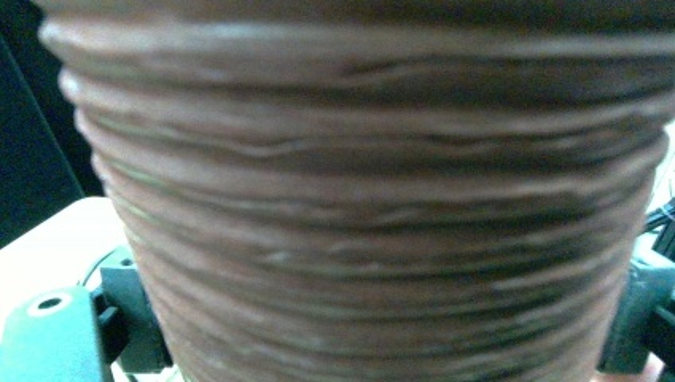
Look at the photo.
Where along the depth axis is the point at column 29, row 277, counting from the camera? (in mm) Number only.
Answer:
446
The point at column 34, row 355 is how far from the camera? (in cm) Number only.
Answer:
6.5
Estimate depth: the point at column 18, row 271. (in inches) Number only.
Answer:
18.0
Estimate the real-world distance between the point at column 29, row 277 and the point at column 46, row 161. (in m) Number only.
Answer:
0.962
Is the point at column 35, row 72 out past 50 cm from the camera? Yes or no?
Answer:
Yes.
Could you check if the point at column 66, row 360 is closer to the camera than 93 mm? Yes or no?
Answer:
Yes.
